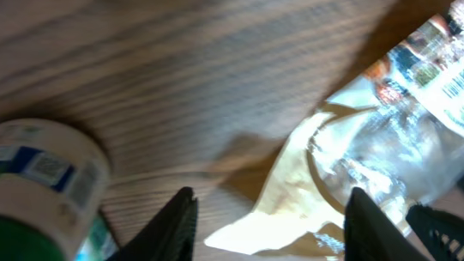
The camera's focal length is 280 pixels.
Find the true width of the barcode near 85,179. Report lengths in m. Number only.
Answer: 0.011
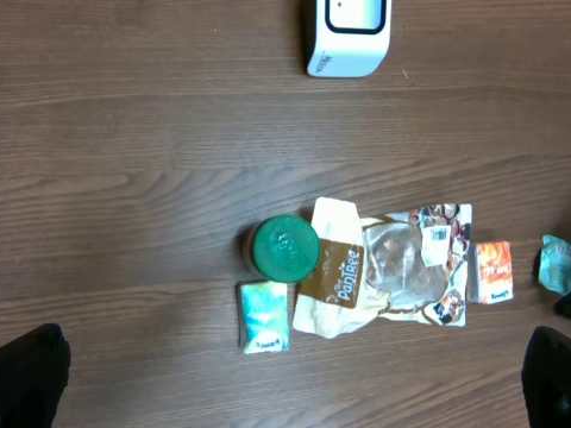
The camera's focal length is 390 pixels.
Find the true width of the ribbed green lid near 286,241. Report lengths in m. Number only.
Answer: 0.066
